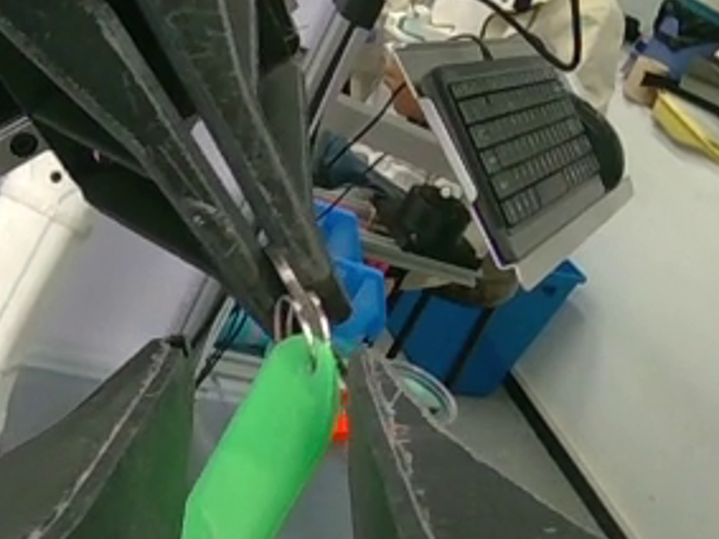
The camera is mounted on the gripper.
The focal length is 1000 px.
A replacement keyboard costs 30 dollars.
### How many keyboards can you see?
I can see one keyboard.

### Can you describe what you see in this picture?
My dark gripper fingers are near a bright green tag on a metal ring, with a black keyboard on a tilted stand, blue bins and assorted clutter in the background.

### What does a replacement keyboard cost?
30 dollars

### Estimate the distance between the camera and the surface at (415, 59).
70.3 centimetres

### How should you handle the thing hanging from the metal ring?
Grip it gently but firmly, and avoid tugging hard on the ring.

